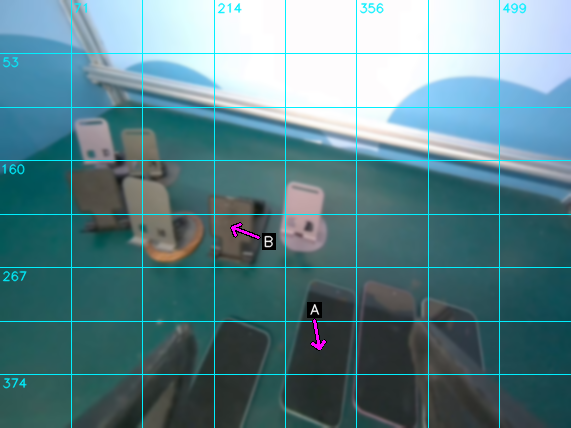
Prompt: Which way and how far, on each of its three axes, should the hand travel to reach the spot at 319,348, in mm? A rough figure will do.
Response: right: 29 mm / down: 211 mm / forward: 130 mm

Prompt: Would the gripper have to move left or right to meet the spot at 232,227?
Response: left

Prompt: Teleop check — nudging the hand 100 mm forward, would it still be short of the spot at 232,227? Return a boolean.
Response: true

